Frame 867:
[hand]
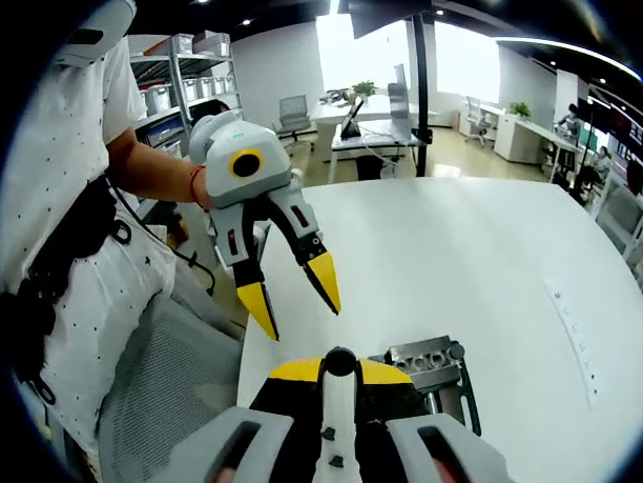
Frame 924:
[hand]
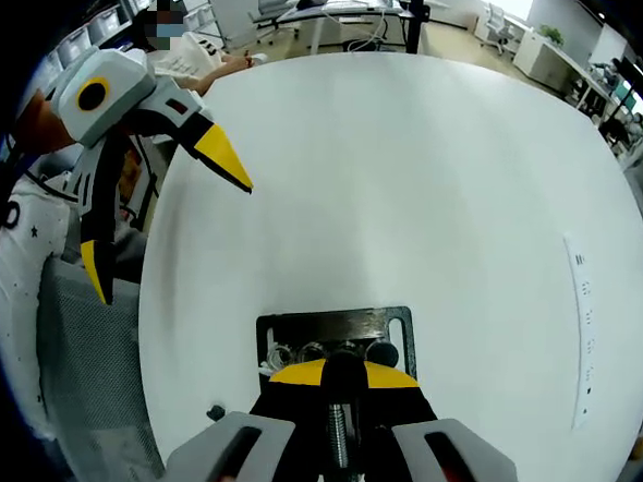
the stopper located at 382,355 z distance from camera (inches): 4.9
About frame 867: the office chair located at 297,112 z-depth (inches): 124.3
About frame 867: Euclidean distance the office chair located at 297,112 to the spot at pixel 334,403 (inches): 147.1
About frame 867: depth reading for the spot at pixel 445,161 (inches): 94.5
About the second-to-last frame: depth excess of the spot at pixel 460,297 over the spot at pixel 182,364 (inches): 3.5
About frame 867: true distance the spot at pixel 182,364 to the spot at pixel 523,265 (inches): 24.8
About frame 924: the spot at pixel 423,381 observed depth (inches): 6.4
